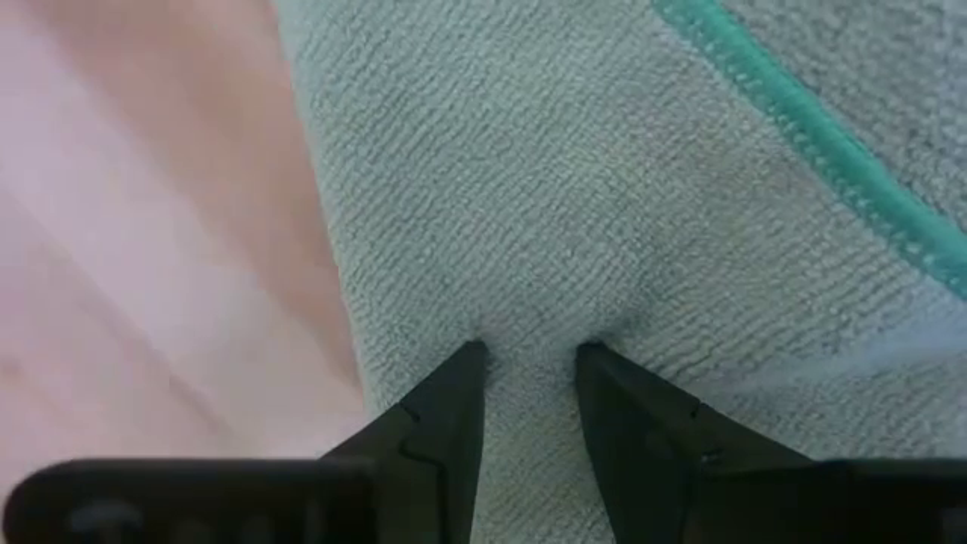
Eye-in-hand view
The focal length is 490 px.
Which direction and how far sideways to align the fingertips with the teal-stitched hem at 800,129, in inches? Right: 1.7 inches.
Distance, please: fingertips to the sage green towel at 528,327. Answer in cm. 0.9 centimeters.
